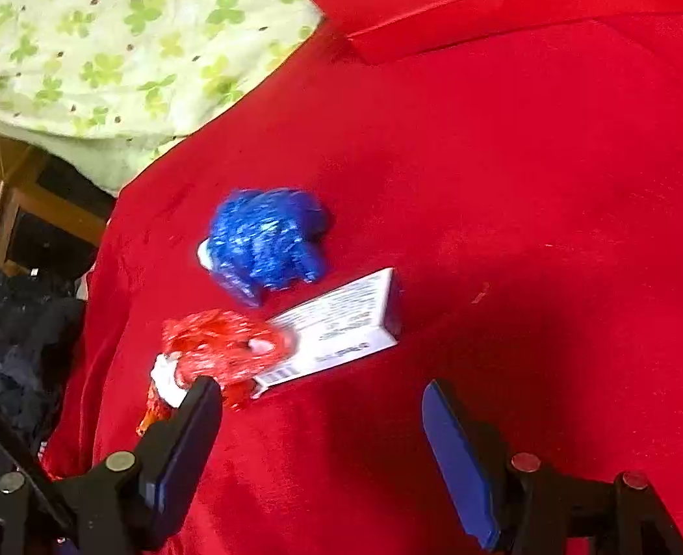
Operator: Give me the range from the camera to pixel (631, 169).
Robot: 0.151 meters.
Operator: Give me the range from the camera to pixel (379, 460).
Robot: 0.191 meters.
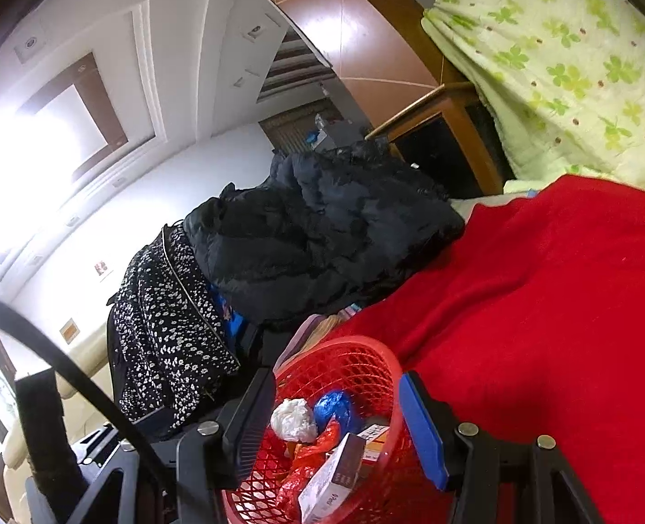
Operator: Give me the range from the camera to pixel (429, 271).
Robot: 0.554 meters.
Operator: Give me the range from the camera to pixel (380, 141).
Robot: 0.940 meters.
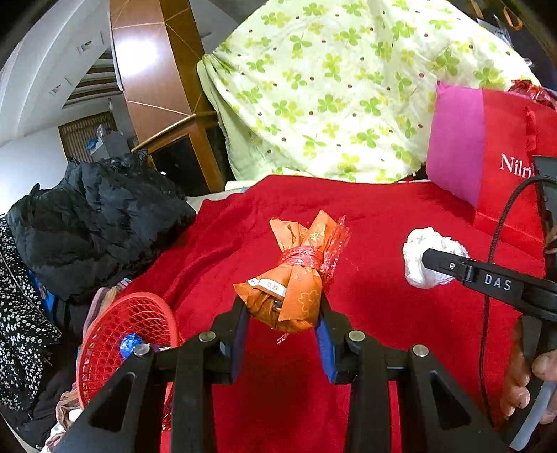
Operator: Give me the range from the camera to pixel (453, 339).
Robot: 0.207 meters.
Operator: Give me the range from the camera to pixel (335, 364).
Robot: 0.065 meters.
